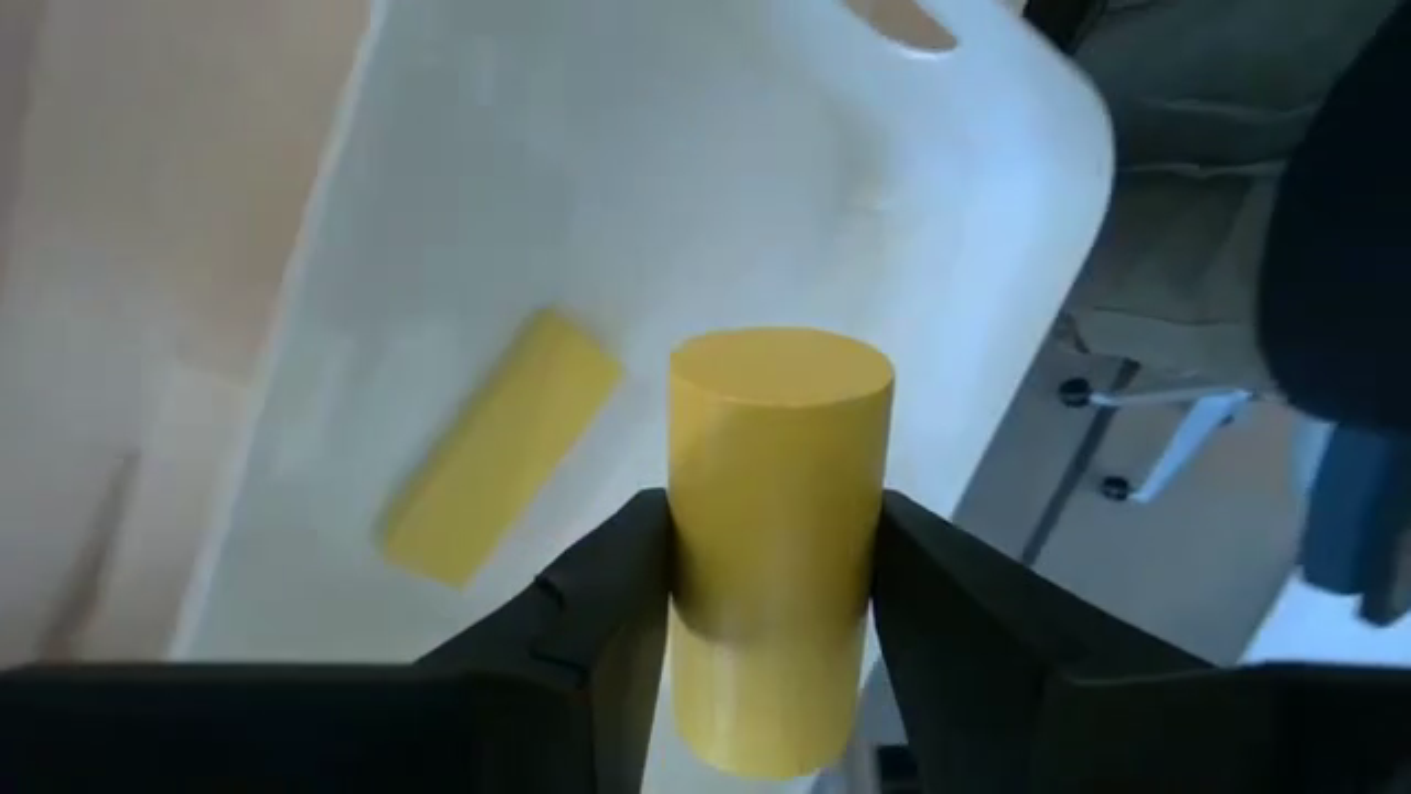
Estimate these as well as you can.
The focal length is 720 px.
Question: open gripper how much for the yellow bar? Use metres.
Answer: 0.031

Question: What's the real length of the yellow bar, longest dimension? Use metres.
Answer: 0.084

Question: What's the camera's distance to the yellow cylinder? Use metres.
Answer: 0.088

